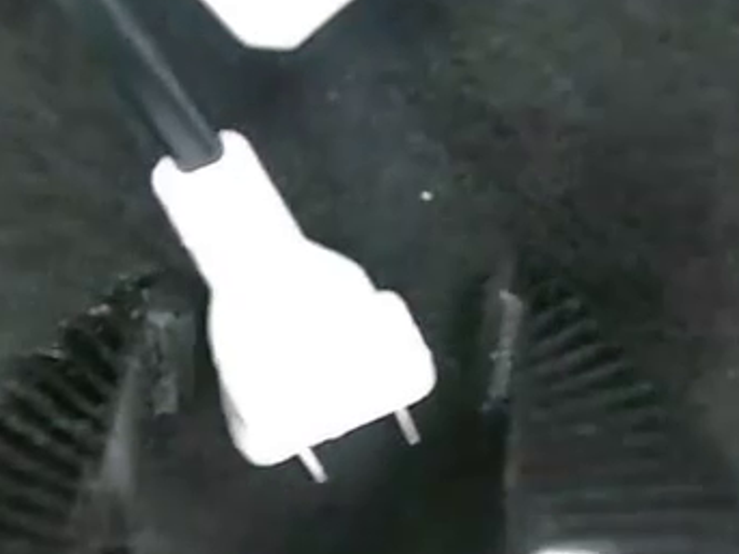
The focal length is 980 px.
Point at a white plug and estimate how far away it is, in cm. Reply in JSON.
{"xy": [319, 354], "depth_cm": 11.1}
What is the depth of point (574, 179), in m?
0.118
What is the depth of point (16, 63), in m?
0.104
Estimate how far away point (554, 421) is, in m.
0.097
